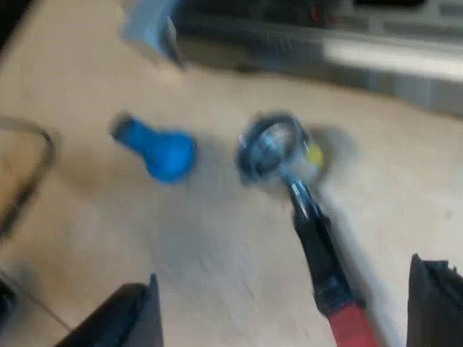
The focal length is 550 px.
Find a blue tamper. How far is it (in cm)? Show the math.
Location: (157, 147)
Edge pixels: (114, 139), (194, 163)
Apparent size = sqrt((194 - 114)^2 + (163 - 139)^2) = 84 px
Actual size ≈ 6.9 cm
Distance = focal length * actual size / apparent size = 550 * 6.9 / 84 = 45.2 cm
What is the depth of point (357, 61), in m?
0.37
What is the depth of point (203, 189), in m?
0.46
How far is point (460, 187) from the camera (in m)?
0.35
